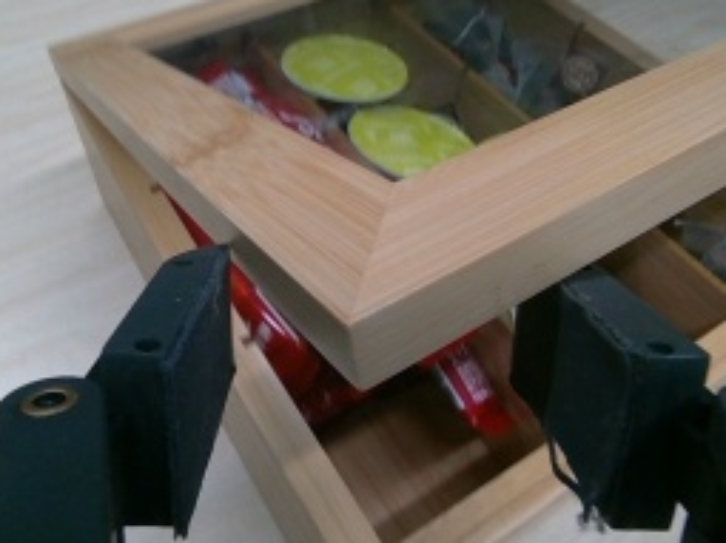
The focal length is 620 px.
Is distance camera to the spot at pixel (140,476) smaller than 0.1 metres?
Yes.

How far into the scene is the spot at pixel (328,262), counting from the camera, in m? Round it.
0.09

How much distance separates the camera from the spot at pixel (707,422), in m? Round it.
0.07

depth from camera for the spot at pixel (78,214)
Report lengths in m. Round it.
0.29

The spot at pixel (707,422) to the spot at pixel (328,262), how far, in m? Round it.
0.05

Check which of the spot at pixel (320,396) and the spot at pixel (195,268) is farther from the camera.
spot at pixel (320,396)

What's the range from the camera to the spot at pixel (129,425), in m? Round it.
0.07

